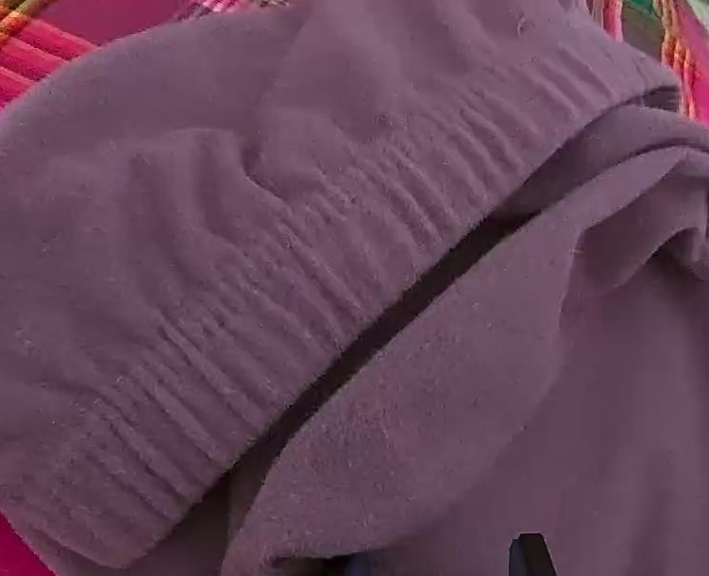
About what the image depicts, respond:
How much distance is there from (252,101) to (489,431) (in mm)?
91

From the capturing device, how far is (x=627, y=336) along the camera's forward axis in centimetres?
16.4

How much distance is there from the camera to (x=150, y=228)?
107mm

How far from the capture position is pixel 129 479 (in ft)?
0.309

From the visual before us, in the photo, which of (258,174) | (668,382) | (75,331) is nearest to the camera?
(75,331)

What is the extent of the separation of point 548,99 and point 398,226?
0.048 meters

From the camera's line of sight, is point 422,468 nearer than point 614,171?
Yes

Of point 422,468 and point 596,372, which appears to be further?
point 596,372

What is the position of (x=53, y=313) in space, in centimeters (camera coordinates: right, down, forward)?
(-5.4, 0.2, 9.5)

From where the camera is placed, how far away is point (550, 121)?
0.122 m

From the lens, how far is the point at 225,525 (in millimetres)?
113

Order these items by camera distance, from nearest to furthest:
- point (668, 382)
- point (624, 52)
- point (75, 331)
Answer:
point (75, 331) < point (624, 52) < point (668, 382)

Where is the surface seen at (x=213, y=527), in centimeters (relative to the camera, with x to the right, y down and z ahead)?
(-3.1, 4.8, 11.2)

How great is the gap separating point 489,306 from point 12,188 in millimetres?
96

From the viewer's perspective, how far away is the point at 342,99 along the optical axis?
0.124 meters

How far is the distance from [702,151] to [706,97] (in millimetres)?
266

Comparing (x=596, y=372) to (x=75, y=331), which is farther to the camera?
(x=596, y=372)

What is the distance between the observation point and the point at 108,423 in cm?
9.4

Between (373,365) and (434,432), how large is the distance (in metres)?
0.017

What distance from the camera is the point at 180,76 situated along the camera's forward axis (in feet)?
0.426

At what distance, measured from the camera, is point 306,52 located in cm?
13.1

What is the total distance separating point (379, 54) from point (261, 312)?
0.066m

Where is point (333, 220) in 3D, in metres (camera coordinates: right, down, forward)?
(-0.004, -0.013, 0.112)
